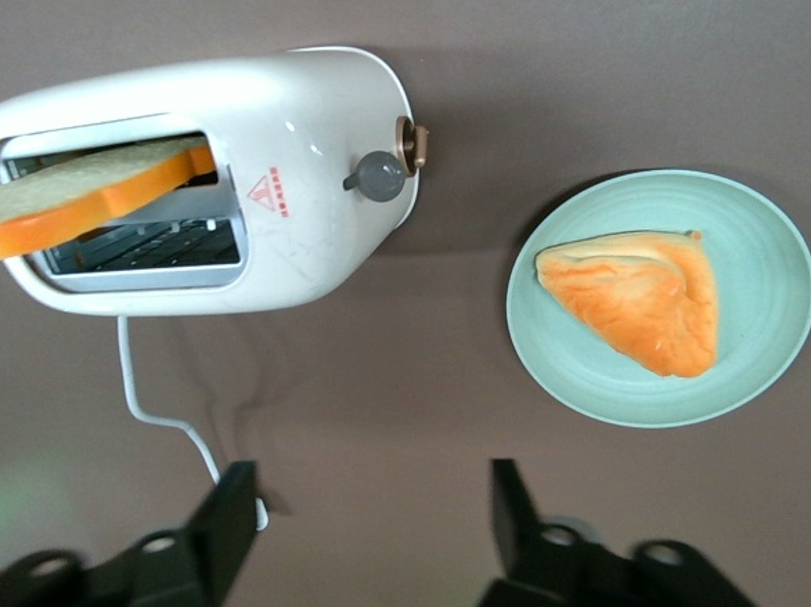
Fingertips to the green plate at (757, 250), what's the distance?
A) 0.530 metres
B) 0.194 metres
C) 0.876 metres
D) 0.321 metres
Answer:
D) 0.321 metres
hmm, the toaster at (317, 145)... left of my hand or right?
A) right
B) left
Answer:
B) left
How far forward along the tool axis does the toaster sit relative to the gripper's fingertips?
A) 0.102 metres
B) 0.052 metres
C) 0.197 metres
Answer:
A) 0.102 metres
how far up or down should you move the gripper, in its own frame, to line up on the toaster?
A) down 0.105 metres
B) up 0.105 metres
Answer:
B) up 0.105 metres
